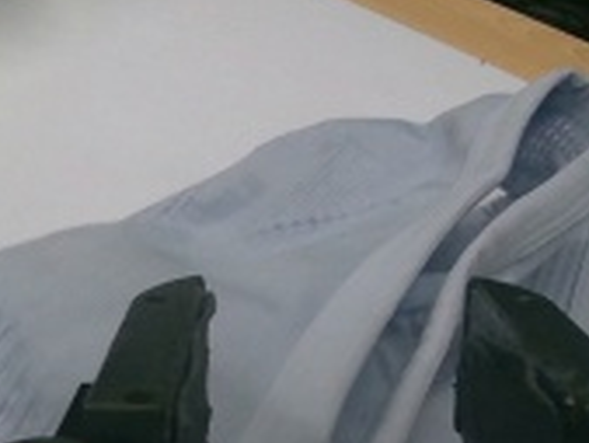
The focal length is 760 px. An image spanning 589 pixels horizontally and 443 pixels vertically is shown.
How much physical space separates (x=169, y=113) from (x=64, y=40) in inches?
3.06

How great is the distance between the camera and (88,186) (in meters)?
0.282

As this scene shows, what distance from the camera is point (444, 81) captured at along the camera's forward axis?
356mm

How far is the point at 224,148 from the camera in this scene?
0.307m

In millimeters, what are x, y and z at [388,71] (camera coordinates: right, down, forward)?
(43, -69, 360)

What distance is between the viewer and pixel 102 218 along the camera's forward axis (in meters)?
0.269

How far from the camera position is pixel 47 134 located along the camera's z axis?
0.304 metres

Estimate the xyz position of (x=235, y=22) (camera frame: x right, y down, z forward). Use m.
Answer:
(-0.030, -0.097, 0.383)

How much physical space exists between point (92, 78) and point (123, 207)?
8.9cm

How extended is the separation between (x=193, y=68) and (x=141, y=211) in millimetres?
115

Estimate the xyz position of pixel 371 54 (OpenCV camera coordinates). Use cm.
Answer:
(3.6, -7.9, 36.9)

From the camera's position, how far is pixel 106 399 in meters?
0.072

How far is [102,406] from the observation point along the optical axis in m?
0.071

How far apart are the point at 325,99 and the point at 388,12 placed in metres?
0.131

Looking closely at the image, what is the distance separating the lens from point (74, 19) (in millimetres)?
375

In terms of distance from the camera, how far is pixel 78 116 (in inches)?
12.40
